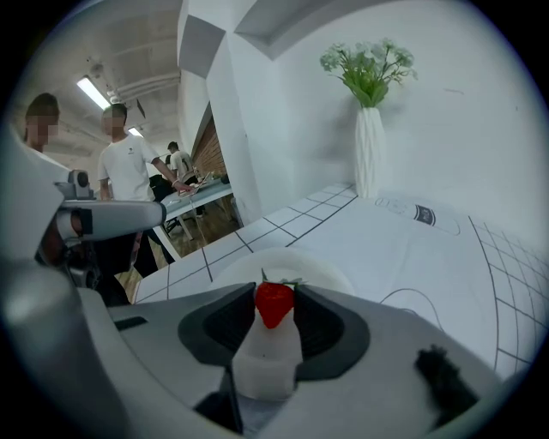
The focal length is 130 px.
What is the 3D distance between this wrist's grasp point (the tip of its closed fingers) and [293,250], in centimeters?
6.5

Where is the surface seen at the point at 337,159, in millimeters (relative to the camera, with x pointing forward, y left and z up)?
(397, -213, 201)

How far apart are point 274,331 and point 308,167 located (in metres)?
0.541

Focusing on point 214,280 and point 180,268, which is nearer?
point 214,280

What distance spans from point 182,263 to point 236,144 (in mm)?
531

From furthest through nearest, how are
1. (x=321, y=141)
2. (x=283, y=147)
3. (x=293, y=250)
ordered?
(x=283, y=147)
(x=321, y=141)
(x=293, y=250)

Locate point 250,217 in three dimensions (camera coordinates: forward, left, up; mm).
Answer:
(744, 143, 7)

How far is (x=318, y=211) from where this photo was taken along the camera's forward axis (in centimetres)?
27.2

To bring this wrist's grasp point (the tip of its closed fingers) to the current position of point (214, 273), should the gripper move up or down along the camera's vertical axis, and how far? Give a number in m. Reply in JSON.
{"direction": "down", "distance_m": 0.024}

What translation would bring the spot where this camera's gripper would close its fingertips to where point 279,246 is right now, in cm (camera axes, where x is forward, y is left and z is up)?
(8.7, -1.3, 1.1)

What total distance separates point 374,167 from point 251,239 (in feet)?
1.007

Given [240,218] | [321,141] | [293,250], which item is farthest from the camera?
[240,218]

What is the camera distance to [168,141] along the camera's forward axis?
3087mm

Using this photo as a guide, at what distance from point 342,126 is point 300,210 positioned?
31.2cm

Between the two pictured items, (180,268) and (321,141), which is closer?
(180,268)

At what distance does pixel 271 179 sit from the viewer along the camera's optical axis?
550 millimetres

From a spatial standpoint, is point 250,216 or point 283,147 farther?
point 250,216

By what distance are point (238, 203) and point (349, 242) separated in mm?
712

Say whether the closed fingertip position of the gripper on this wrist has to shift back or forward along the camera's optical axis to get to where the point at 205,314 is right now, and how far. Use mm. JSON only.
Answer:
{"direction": "back", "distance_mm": 53}

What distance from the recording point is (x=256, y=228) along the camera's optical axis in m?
0.251

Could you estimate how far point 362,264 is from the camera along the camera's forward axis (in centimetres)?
13.5

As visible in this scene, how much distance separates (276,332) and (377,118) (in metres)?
0.399

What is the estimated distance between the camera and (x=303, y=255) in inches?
6.05

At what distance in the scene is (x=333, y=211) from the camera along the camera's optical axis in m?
0.260

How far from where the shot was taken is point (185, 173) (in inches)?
83.01

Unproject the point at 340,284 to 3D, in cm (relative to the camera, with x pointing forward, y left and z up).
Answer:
(10.9, -6.3, -6.3)

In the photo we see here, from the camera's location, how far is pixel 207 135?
1.427 metres
